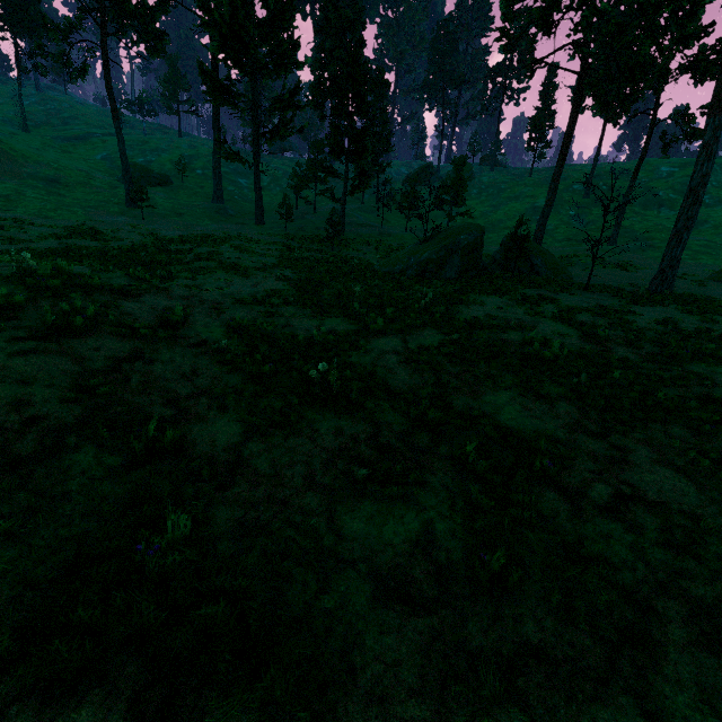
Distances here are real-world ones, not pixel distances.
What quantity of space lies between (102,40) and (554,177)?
40.8 metres

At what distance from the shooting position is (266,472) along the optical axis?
4953 mm

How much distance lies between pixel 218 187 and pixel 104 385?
158 feet

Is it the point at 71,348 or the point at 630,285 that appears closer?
the point at 71,348

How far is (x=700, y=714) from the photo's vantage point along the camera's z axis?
9.31 feet

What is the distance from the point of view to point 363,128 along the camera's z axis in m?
34.0

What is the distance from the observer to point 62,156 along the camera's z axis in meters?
50.9

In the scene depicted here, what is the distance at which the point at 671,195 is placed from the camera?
48781 millimetres

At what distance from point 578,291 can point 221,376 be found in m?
19.3

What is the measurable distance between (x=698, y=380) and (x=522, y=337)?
163 inches

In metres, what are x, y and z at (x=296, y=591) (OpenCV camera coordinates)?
(-0.63, 2.22, 3.48)

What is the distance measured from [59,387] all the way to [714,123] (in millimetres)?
28699

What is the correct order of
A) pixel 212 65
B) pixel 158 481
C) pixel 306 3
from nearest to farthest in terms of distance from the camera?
pixel 158 481 < pixel 212 65 < pixel 306 3

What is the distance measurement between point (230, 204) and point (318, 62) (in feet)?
62.7

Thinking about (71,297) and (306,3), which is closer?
(71,297)

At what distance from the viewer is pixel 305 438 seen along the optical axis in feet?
18.9

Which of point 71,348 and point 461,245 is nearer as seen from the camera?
point 71,348

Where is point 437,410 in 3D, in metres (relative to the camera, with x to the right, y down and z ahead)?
(1.39, 0.90, 6.59)

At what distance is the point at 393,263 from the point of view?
22328 millimetres

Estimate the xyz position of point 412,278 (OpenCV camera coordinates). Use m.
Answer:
(2.98, -4.82, 20.98)

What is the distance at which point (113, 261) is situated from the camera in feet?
59.7

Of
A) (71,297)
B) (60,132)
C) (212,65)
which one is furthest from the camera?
(60,132)

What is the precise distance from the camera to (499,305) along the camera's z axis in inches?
611
